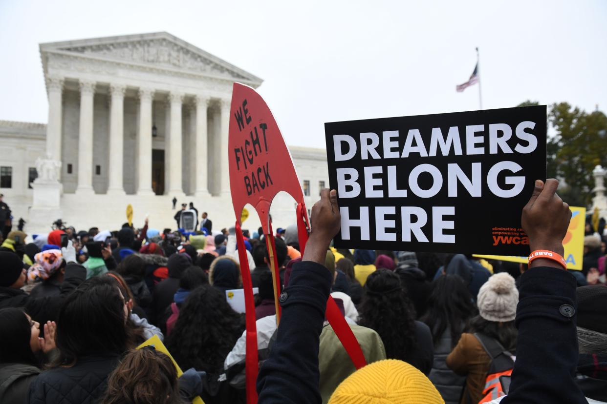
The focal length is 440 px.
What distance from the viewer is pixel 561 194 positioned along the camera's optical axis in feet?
119

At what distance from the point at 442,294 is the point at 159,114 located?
4037 centimetres

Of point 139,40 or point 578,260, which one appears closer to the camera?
point 578,260

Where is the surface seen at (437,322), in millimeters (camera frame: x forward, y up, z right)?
(3949, -1086, 1204)

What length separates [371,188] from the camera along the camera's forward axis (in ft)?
6.11

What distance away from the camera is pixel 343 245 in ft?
6.21

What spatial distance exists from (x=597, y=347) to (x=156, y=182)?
4262 centimetres

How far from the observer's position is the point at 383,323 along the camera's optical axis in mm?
3064

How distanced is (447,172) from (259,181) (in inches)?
41.6

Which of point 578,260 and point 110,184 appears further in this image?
point 110,184

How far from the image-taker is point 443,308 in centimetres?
396

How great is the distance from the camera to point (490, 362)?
3.04m

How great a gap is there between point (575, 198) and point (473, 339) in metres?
39.1

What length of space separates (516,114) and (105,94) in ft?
134

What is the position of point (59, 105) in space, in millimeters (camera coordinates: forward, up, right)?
(33469, 7371, -18642)

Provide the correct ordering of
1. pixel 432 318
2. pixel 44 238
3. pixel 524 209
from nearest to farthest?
pixel 524 209 → pixel 432 318 → pixel 44 238

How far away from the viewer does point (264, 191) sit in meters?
2.38

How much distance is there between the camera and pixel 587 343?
5.41 feet

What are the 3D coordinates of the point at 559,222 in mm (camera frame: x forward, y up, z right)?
(1344, -64, 784)

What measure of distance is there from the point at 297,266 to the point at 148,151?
37.3 meters

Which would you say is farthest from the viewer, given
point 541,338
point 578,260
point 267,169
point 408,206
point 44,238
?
point 44,238

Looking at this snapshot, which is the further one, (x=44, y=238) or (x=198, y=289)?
(x=44, y=238)

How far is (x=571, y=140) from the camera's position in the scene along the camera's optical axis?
1485 inches
